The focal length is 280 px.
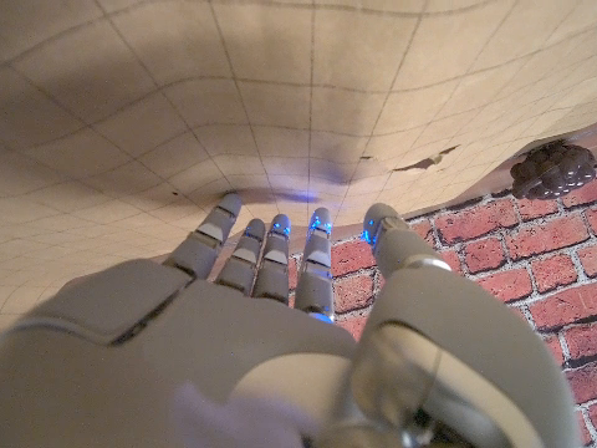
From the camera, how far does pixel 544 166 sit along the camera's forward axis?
1.041ft

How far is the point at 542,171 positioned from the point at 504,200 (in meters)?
0.335

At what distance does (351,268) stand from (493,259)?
0.982 ft

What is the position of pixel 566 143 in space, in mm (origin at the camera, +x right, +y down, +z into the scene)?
(336, -92, 349)

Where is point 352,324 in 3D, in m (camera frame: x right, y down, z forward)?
(0.110, 0.188, 0.553)

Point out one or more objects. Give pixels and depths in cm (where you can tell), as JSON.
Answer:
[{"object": "paper", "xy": [144, 125]}, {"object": "grapes", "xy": [549, 168], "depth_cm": 31.2}]

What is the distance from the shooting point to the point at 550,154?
1.057 ft

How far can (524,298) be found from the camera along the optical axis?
22.21 inches

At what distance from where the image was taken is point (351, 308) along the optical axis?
1.835 feet

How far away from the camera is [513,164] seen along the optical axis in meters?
0.362

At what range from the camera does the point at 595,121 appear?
0.987 ft

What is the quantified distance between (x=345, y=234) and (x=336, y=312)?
6.00 inches

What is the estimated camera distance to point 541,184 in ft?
1.059

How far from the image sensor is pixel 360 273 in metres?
0.572
